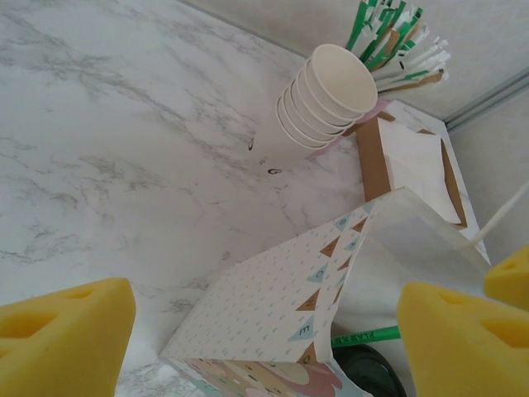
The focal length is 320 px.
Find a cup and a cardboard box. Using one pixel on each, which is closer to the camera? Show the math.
Cup: pixel (345, 87), depth ≈ 36.0 cm
Cardboard box: pixel (375, 177), depth ≈ 57.2 cm
Depths: 36.0 < 57.2
Closer: cup
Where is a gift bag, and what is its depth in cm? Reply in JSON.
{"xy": [254, 338], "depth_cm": 18.3}
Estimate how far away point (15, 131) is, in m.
0.34
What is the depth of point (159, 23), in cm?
49.9
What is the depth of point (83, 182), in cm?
35.4
